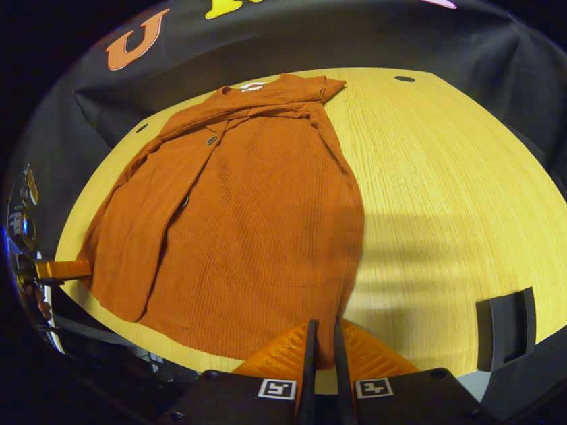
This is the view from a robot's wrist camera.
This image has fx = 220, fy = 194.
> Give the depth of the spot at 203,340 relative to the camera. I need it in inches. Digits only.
5.4
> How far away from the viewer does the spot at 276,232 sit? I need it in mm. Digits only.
187
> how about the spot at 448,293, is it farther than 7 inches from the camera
nope
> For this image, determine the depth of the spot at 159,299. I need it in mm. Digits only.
172
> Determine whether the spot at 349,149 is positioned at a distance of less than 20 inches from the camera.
yep
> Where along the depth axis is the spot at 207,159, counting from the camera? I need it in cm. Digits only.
29.4
